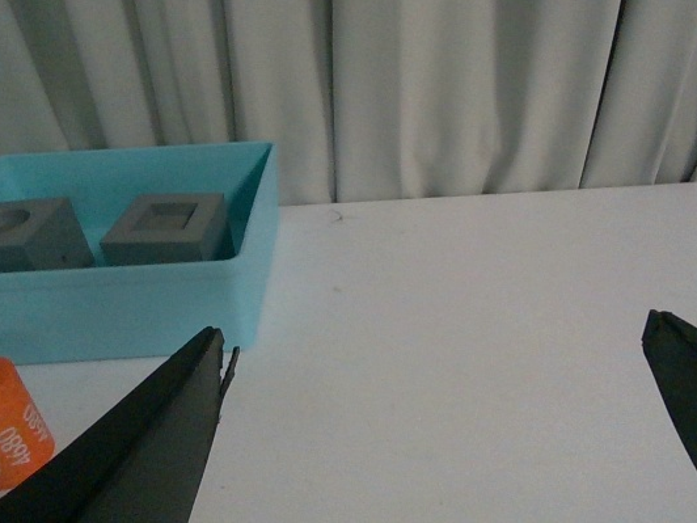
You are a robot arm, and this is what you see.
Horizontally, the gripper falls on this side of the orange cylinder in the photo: right
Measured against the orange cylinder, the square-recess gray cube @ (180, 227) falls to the right in the image.
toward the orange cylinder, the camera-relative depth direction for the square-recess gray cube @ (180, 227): closer
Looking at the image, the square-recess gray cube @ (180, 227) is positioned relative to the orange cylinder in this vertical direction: up.
